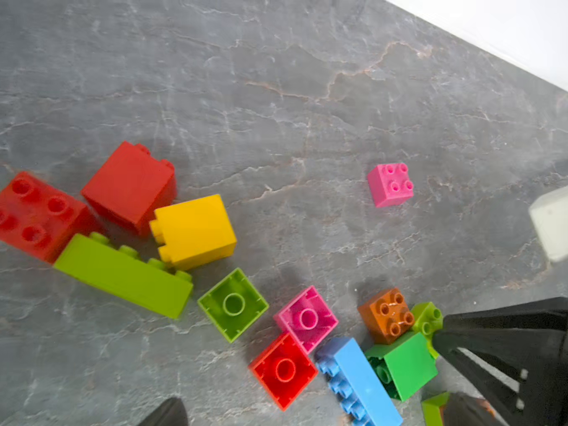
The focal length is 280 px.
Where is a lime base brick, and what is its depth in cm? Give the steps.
Pixel: (232, 305)
Endpoints: (217, 284), (250, 325)
Span in pixels = √((250 − 217)² + (325 − 284)²) = 53 px
Physical span ≈ 3.2 cm
Depth = focal length × physical span / span in pixels = 280 × 3.2 / 53 = 16.9 cm
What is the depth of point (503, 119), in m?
0.384
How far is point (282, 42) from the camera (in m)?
0.270
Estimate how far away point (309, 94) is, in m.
0.268
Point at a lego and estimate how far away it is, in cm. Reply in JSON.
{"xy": [34, 217], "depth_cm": 13.8}
